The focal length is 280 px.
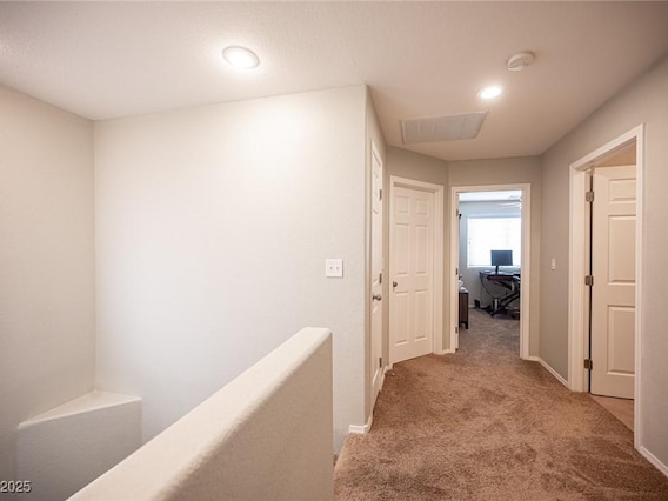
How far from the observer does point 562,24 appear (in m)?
1.34

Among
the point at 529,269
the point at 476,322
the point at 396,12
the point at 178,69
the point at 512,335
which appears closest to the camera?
the point at 396,12

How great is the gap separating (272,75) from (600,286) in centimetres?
316

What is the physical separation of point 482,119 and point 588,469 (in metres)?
2.54

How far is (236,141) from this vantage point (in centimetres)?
214

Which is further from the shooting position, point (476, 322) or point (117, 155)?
point (476, 322)

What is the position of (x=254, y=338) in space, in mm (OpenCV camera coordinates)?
(-600, 670, 2125)

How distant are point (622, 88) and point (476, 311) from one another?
4.70 meters

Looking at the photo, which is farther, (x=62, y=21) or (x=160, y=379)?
(x=160, y=379)

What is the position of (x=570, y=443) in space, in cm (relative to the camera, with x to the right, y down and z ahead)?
(157, 128, 178)

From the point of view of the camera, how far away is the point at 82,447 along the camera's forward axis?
225cm

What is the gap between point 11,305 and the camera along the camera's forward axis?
6.61ft

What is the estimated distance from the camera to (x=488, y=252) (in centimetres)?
612

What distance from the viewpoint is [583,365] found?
2.43 meters

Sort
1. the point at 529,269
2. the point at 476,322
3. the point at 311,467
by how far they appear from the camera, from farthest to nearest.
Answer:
the point at 476,322
the point at 529,269
the point at 311,467

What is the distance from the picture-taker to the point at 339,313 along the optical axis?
1939mm

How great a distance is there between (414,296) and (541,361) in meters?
1.58

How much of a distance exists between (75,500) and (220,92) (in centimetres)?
225

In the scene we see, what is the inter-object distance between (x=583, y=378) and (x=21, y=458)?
451 cm

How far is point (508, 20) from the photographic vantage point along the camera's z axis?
4.38 ft

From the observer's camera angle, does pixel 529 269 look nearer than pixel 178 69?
No

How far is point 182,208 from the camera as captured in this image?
2.28m

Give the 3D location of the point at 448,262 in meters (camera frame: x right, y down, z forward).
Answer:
(1.44, 0.16, 3.42)
